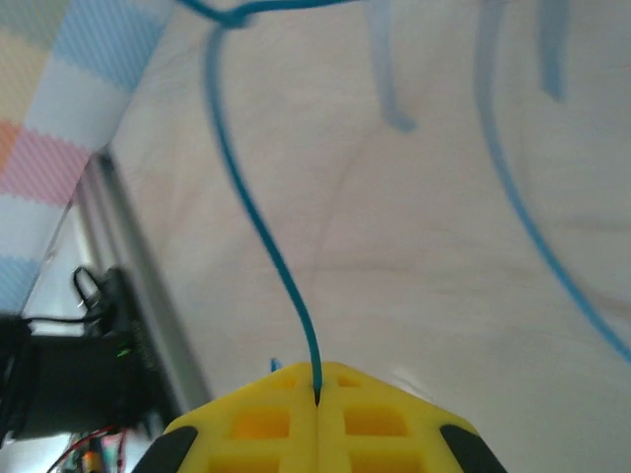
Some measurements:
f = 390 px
Q1. Given the point at (185, 229) and the point at (267, 290), return the one closer to the camera.
A1. the point at (267, 290)

Q2. Given the point at (259, 332) and the point at (411, 268), return the one closer to the camera.
A2. the point at (411, 268)

Q3. Given the point at (340, 183) and the point at (387, 247), return the one closer to the camera.
A3. the point at (387, 247)

